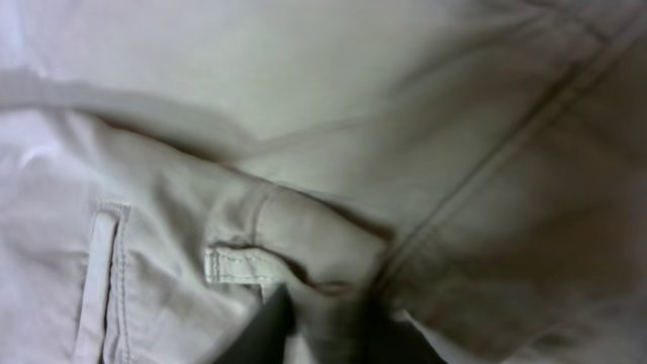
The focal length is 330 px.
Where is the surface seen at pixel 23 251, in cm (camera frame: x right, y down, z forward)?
(-12.6, 3.0, 13.8)

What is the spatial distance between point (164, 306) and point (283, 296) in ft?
0.182

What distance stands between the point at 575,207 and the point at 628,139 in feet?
0.060

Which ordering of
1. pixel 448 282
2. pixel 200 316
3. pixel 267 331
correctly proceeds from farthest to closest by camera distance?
1. pixel 200 316
2. pixel 448 282
3. pixel 267 331

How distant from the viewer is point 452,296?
0.280ft

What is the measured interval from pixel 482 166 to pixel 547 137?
0.016 metres

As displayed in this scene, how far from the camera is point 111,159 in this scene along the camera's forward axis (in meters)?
0.116

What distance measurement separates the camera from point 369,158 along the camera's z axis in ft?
0.311

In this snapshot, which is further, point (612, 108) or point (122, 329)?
point (122, 329)

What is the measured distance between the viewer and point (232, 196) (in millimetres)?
106

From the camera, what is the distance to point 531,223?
0.080 metres

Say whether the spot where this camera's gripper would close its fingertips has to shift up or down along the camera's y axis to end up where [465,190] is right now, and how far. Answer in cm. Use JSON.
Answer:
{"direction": "up", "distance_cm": 3.2}

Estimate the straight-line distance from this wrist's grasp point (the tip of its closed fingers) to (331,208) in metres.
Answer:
0.027

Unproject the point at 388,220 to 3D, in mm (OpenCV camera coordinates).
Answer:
(19, 11, 90)

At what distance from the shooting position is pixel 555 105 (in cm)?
7.8

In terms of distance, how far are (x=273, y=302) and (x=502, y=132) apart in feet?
0.229

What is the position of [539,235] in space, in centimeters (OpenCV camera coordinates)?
(5.4, 1.3, 8.0)

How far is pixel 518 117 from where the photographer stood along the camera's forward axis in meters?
0.080

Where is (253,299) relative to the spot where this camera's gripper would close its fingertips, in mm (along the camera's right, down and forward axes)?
(-21, 2, 7)

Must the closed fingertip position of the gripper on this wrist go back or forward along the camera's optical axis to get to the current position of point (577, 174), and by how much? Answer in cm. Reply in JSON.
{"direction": "back", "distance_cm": 1.8}

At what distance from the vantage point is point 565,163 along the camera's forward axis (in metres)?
0.077

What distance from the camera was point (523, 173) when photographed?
0.261ft

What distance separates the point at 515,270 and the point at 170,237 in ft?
0.344

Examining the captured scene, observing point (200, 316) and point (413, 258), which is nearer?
point (413, 258)

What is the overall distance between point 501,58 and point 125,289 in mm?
140

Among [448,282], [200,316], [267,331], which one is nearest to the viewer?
[267,331]
